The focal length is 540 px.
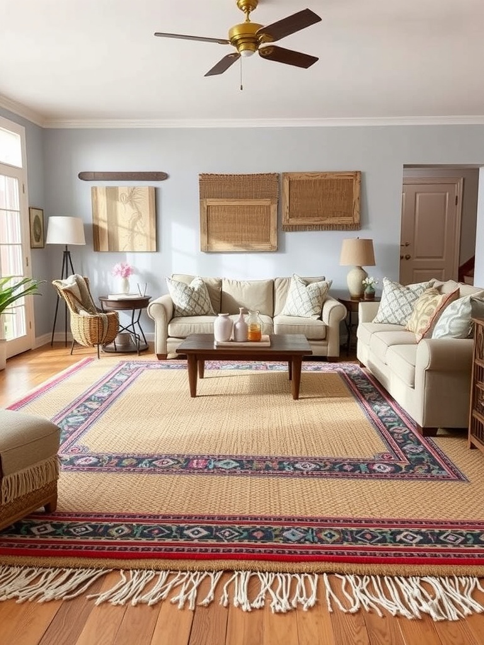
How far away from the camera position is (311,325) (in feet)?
17.7

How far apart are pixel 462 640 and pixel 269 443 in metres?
1.65

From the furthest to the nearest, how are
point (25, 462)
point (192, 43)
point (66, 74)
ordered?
1. point (66, 74)
2. point (192, 43)
3. point (25, 462)

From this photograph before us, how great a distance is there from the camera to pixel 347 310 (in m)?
5.98

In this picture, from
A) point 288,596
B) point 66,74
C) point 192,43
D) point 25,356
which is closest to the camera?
point 288,596

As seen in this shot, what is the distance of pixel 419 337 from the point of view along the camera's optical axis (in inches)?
159

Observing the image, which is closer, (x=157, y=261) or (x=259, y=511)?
(x=259, y=511)

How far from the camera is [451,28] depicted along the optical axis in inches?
140

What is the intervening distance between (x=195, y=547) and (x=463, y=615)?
0.94 meters

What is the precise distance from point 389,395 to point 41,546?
9.53 ft

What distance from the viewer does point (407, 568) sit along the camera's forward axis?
6.31 ft

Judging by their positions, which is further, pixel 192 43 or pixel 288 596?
pixel 192 43

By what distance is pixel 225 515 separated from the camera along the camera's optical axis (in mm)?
2291

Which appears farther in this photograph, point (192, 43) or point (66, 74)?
point (66, 74)

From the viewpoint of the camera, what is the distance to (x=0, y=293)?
14.0 ft

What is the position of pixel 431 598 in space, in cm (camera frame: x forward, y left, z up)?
(178, -62, -91)

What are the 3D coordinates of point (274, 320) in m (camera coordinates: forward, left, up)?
(5.57, -0.33, 0.02)

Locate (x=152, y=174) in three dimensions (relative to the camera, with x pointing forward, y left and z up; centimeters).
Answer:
(625, 104, 170)

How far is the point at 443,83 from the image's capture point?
4.76 metres

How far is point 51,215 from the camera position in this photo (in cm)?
644

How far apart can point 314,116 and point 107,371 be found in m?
3.57

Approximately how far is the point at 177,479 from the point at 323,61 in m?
3.34

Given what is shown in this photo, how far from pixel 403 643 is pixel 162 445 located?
178 cm
